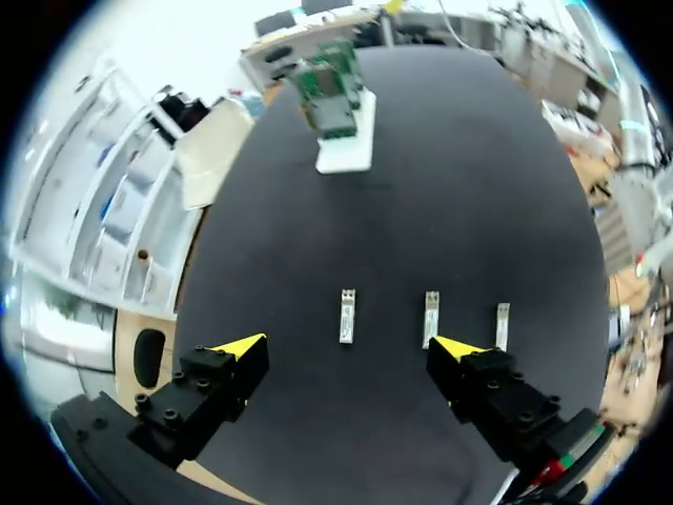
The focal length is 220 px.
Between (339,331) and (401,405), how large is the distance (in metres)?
0.103

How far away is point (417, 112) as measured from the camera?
0.323m

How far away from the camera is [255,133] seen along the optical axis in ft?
1.396

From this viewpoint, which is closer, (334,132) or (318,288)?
(318,288)

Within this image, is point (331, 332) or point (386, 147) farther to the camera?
point (386, 147)

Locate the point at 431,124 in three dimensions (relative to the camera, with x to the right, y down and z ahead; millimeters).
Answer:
(143, -223, 304)

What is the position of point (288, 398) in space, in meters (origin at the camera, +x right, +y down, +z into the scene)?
(-0.066, 0.159, 0.208)

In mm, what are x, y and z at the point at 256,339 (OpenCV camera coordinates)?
(-43, 39, 93)

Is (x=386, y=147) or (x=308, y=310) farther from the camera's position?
(x=386, y=147)

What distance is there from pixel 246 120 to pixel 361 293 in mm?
1218

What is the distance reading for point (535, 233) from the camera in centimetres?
20.2

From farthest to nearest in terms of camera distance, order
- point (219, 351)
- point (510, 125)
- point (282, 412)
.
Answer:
point (510, 125) → point (282, 412) → point (219, 351)

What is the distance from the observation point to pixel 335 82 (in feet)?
0.652

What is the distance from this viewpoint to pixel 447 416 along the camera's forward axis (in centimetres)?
16.3

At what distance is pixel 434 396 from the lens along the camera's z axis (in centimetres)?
17.6

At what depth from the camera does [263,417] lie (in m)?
0.203

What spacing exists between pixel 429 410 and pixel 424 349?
0.219ft

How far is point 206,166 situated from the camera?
3.453 feet

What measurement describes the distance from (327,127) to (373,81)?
0.946ft

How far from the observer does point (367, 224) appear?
10.38 inches

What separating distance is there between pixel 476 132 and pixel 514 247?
212 mm

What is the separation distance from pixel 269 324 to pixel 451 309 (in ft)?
0.676

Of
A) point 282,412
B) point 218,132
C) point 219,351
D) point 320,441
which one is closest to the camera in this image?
point 219,351
